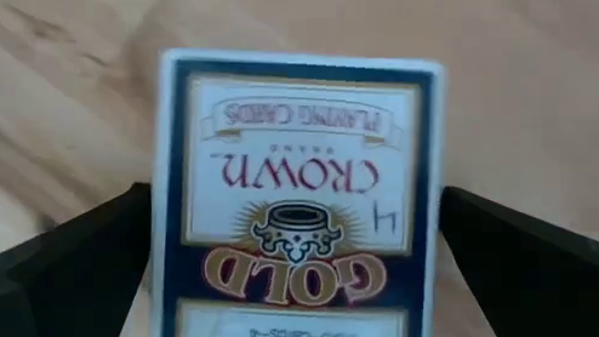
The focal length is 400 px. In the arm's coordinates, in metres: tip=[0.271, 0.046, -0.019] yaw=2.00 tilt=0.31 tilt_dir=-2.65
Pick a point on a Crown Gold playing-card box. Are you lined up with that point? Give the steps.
Crown Gold playing-card box: pixel (297, 129)
Where the gripper would land: (303, 206)
Error right in the image: about -0.003 m
Error up in the image: about 0.022 m
Image right, in the arm's axes = (cos(yaw), sin(yaw)) = (cos(2.00), sin(2.00)) = (-0.416, 0.909)
Image up, in the arm's axes = (-sin(yaw), cos(yaw)) = (-0.909, -0.416)
Move = error right * image right + error up * image up = -0.003 * (-0.416, 0.909) + 0.022 * (-0.909, -0.416) = (-0.019, -0.012) m
Target = tip + move = (0.271, 0.046) + (-0.019, -0.012) = (0.252, 0.034) m
Distance to move = sqrt((-0.019)^2 + (-0.012)^2) = 0.022 m
Lined up (within 0.02 m)? 0.022 >= 0.02, so no
